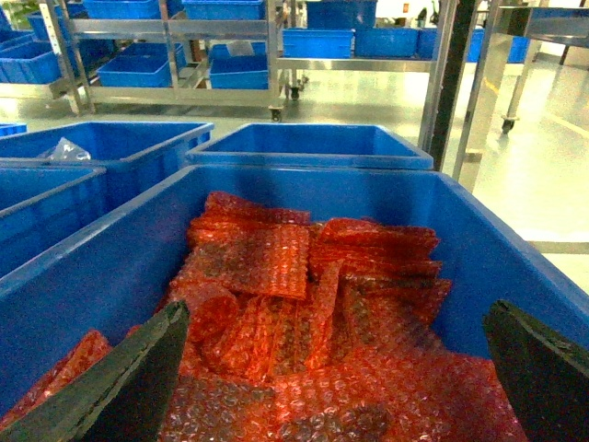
[request] is the spot at pixel (503, 383) further away than 20 cm from cam
(yes/no)
[reply] No.
[request] Please tell me the depth of the spot at pixel (25, 392) as seen from the camera. (in cm) Digits only.
[reply] 21.9
[request] How far do you reckon the spot at pixel (438, 153) is from the spot at pixel (503, 383)? (in cm) Digits only.
[reply] 73.6
[request] Which has more distance from the camera: the spot at pixel (114, 245) or the spot at pixel (531, 259)?
[reply] spot at pixel (114, 245)
[request] quick q: the spot at pixel (438, 153) under 140 cm from the cam? (yes/no)
[reply] Yes.
[request] Is the spot at pixel (233, 424) out past 48 cm from the camera? (yes/no)
[reply] No.
